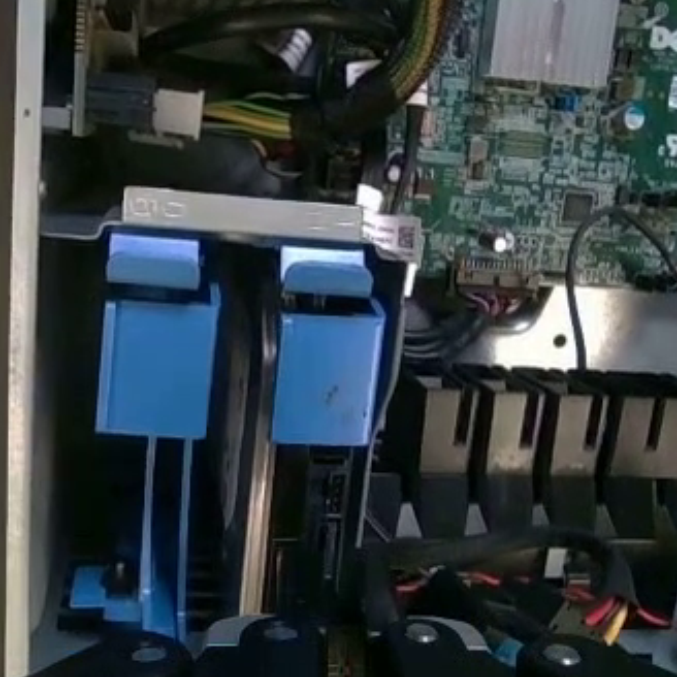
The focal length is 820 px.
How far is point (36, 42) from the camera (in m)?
0.125
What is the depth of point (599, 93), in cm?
29.6
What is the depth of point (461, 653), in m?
0.101
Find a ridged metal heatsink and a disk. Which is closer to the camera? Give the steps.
Ridged metal heatsink: at (554, 21), depth ≈ 27.8 cm
Disk: at (242, 438), depth ≈ 17.9 cm
Depths: 17.9 < 27.8
Closer: disk
